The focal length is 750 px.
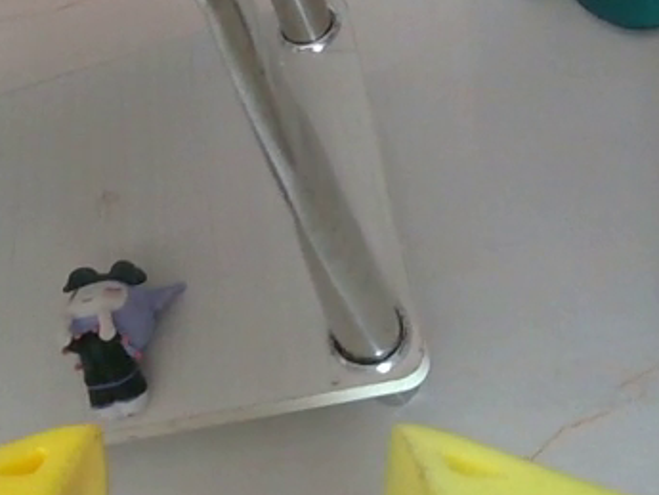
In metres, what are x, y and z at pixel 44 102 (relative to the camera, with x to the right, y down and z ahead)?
(-0.153, -0.078, 0.384)

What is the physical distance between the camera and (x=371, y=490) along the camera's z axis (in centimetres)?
33.1

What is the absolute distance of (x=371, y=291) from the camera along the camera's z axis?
9.44 inches

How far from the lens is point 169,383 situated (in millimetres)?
298

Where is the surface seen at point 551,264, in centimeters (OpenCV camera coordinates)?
(9.9, 0.7, 35.5)

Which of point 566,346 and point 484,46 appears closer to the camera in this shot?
point 566,346

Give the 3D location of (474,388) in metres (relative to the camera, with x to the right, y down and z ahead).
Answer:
(0.061, 0.060, 0.339)

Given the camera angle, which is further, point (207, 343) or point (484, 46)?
point (484, 46)

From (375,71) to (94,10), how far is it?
0.214m

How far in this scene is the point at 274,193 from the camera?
0.327 metres

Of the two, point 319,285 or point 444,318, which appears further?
point 444,318

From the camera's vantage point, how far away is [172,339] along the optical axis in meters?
0.306

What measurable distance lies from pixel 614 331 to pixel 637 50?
5.92 inches

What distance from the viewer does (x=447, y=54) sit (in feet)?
1.371

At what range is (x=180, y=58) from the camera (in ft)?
1.228

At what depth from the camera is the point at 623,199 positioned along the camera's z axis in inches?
14.22

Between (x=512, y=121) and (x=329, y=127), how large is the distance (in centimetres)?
10.9

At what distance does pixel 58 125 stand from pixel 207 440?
17.6 cm

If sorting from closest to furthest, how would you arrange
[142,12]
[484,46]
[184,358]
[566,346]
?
1. [184,358]
2. [566,346]
3. [484,46]
4. [142,12]

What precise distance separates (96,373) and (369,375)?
4.07 inches

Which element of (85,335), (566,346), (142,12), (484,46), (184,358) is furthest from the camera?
(142,12)

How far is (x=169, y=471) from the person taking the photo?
35.2cm

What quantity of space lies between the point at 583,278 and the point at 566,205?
0.037m
